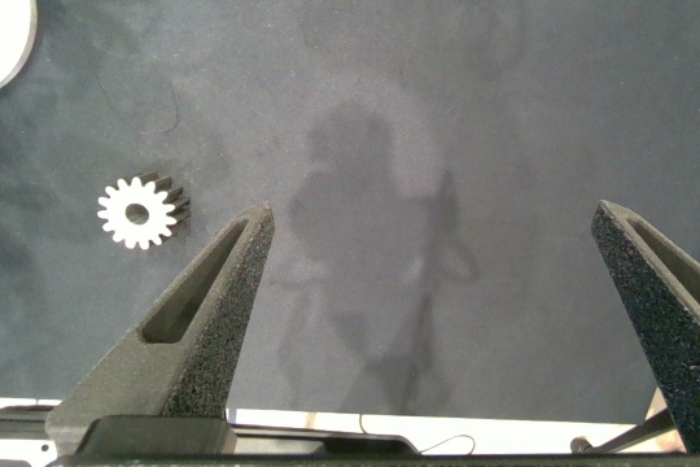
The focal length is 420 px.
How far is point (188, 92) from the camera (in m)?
0.294
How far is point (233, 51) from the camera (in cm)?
29.0
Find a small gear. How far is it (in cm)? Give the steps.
Pixel: (145, 212)
Endpoints: (107, 231), (180, 187)
Apparent span = sqrt((180 - 107)^2 + (231 - 187)^2) = 85 px
Physical span ≈ 5.6 cm
Depth = focal length * physical span / apparent span = 420 * 5.6 / 85 = 27.7 cm
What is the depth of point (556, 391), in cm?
40.4
